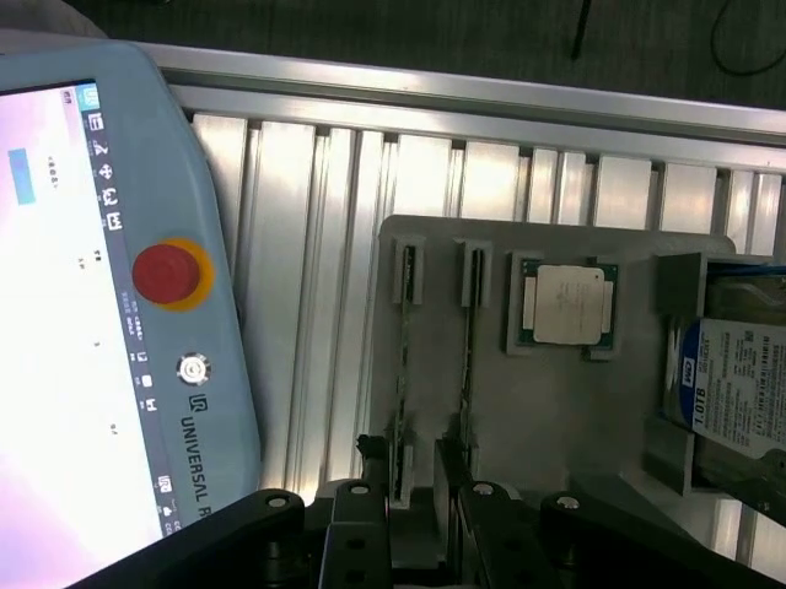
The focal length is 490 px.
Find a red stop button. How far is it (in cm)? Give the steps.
Position in the image: (165, 273)
Endpoints: (133, 273), (199, 273)
Apparent size = 199 − 133 = 66 px
True size ≈ 3.0 cm
Distance = focal length × true size ÷ apparent size = 490 × 3.0 ÷ 66 = 22.3 cm
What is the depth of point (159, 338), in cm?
25.1
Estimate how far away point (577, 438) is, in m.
0.28
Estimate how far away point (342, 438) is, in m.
0.29
